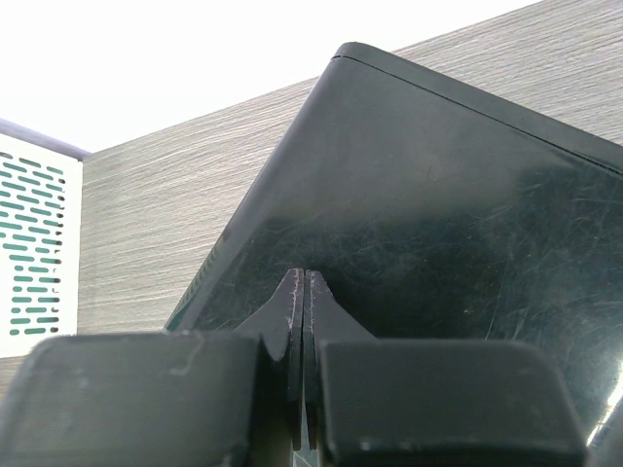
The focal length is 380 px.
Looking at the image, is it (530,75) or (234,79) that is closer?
(530,75)

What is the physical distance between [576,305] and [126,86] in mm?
416

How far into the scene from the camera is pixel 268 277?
0.525ft

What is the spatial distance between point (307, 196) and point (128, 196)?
1.219 ft

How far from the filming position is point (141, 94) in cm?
39.5

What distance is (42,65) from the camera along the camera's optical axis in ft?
1.154

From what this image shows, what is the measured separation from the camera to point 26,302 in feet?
1.404

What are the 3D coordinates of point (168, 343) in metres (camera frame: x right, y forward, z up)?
(-0.013, 0.035, -0.010)

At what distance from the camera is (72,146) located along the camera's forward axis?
1.609 ft

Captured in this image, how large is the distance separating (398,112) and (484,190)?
0.148ft

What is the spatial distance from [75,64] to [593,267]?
0.422 m

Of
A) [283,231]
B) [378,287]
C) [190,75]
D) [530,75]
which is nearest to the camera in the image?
[378,287]

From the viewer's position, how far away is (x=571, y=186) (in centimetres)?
12.0

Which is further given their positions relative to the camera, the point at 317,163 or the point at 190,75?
the point at 190,75

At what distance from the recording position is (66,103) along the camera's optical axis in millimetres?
408

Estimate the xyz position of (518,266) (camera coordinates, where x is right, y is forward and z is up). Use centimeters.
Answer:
(6.7, 12.3, -1.1)

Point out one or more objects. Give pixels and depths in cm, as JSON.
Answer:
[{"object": "black box", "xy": [438, 215], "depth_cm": 13.6}]

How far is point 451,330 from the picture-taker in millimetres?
128
